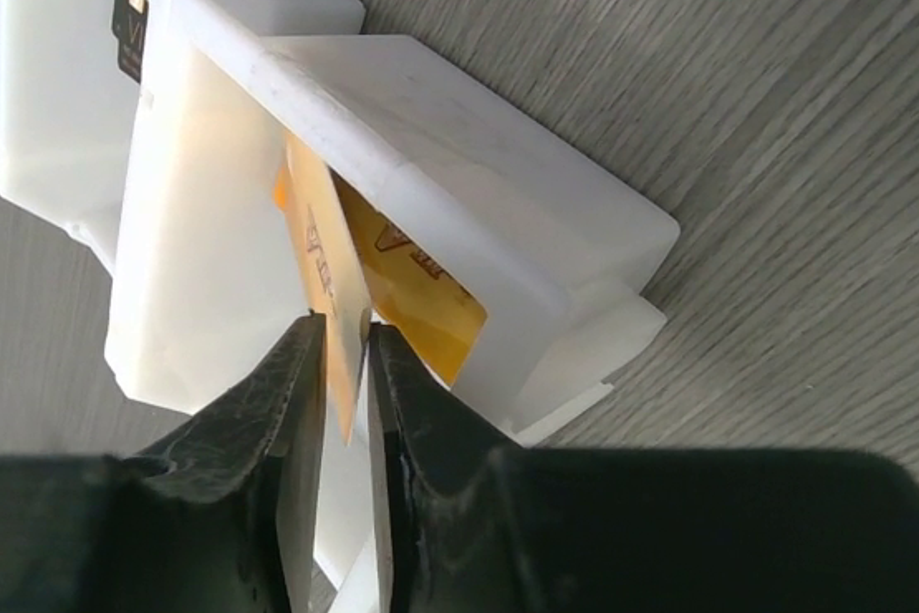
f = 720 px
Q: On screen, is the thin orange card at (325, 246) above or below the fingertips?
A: above
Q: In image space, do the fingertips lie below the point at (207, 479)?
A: no
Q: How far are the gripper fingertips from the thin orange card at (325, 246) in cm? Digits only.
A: 2
